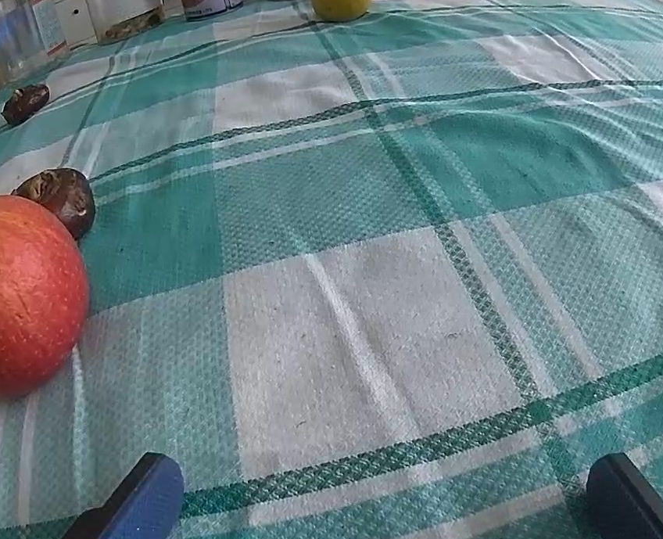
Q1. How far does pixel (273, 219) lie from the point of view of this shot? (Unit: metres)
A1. 0.182 metres

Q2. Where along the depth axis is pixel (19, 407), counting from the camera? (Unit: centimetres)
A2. 13.5 centimetres

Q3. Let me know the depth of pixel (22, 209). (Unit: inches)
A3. 5.1 inches

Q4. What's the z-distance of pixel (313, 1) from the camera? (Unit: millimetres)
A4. 345 millimetres

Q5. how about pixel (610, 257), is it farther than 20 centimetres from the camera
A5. no

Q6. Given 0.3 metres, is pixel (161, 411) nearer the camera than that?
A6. yes

